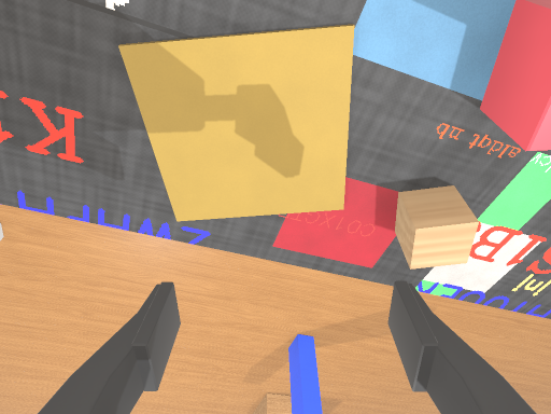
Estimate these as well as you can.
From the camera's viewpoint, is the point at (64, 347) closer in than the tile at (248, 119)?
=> nope
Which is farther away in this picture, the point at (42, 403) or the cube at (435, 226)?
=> the point at (42, 403)
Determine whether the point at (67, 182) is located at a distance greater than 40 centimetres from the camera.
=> nope
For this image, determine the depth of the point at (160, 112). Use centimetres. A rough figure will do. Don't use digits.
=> seventeen centimetres
